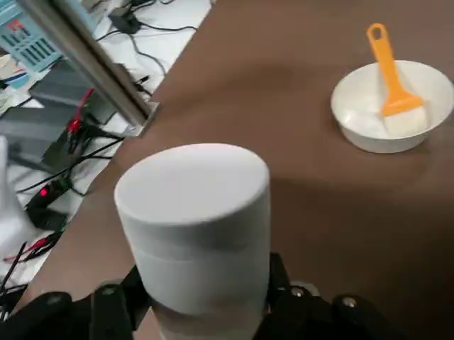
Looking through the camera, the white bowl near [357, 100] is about 34.6 cm away.
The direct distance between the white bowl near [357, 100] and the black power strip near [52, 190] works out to 50.7 cm.
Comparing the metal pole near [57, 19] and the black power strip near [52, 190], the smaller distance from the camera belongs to the metal pole.
